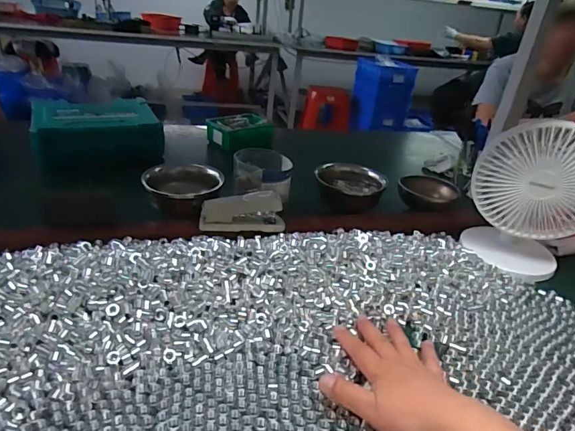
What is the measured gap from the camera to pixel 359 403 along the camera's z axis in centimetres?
34.5

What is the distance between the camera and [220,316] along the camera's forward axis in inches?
17.55

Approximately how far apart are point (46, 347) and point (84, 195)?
0.797ft

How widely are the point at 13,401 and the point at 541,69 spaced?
1613mm

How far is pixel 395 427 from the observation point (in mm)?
322

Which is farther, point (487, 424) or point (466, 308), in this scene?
point (466, 308)

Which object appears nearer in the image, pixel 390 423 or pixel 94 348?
pixel 390 423

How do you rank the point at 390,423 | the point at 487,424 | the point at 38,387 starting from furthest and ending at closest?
1. the point at 38,387
2. the point at 390,423
3. the point at 487,424

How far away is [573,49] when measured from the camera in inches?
53.08

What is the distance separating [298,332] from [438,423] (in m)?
0.18

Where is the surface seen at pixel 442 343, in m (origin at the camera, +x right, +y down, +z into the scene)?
(0.171, 0.142, 0.461)

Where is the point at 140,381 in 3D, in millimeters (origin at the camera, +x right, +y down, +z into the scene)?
(-138, 155, 380)

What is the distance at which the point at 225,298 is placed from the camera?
45.8 centimetres

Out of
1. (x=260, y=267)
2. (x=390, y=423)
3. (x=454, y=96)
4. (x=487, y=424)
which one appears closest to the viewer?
(x=487, y=424)

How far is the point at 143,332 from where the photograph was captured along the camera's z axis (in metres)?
0.42

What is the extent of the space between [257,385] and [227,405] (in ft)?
0.11

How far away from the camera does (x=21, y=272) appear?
0.43m

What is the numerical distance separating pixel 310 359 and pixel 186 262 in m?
0.18

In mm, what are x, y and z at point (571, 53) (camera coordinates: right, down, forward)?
(926, -527, 1373)

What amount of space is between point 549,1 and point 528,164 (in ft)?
1.12

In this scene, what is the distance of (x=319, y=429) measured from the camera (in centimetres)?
35.8

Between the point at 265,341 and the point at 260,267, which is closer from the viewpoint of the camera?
the point at 265,341

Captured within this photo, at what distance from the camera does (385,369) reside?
0.38 m
